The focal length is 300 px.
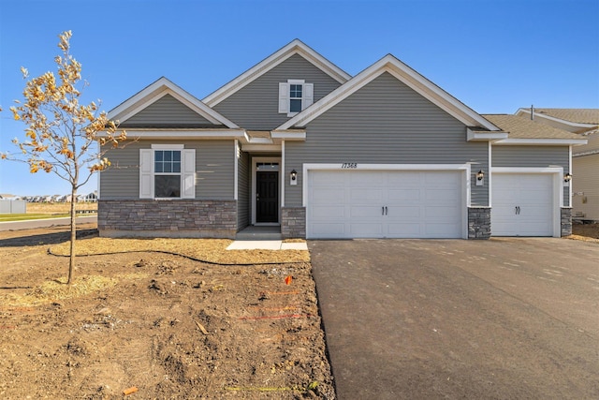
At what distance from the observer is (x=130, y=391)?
2.46 meters

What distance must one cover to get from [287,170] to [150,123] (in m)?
4.98

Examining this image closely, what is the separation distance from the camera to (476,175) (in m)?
10.2

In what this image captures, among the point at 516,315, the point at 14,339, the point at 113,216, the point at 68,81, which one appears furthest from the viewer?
the point at 113,216

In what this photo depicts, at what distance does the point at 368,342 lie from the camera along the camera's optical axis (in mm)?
3281

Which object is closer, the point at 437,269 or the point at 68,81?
the point at 68,81

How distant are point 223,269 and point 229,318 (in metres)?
2.47

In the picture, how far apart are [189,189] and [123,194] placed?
7.30 feet

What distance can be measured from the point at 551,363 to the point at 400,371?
1.51 m

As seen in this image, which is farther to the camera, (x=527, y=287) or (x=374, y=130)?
(x=374, y=130)

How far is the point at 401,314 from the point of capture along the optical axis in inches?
159

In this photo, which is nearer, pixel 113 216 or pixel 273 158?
pixel 113 216

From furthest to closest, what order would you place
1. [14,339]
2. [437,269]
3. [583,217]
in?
1. [583,217]
2. [437,269]
3. [14,339]

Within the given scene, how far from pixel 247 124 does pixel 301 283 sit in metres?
9.39

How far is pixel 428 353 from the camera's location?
10.0 feet

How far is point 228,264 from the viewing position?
655cm

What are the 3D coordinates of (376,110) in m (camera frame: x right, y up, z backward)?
(2.61, 3.04, -10.20)

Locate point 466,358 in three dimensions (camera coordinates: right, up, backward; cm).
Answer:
(164, -156, -297)

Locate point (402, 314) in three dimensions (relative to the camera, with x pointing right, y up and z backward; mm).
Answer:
(1385, -1530, -4039)

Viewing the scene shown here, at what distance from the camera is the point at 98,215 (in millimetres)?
10172

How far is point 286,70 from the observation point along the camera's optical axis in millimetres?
13250

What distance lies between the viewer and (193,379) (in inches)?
103

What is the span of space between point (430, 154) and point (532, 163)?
12.9 feet
